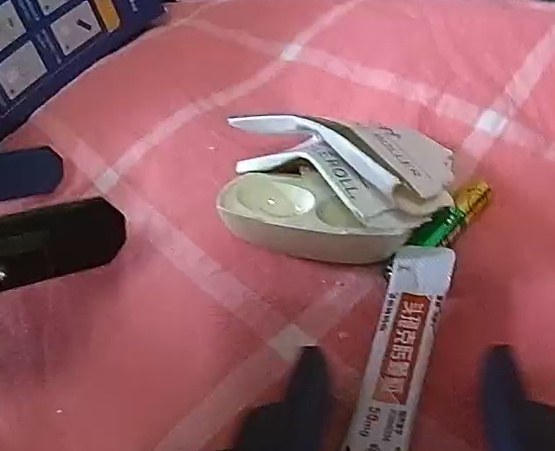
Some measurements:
Guess how far the surface at (66, 97) is from the lens. Give it in centimeters. -> about 26.5 centimeters
distance the surface at (66, 97) and the surface at (204, 266)
Give it in centimeters. -> about 16.3 centimeters
Distance from camera to the surface at (409, 240): does it exceed 8 centimeters? True or false? -> true
What is the true 3D distance from the surface at (409, 240) to the surface at (440, 234)? Give it in centimeters. -> about 0.9 centimeters
Work out how far the surface at (16, 189) is from the camera's viewpoint. Give it in centimeters. -> about 18.7 centimeters
Taking 28 centimeters as the threshold, is the surface at (204, 266) beyond it from the camera? True or false? -> false
Report the depth value at the surface at (27, 312). Give it in centimeters. -> about 16.3 centimeters
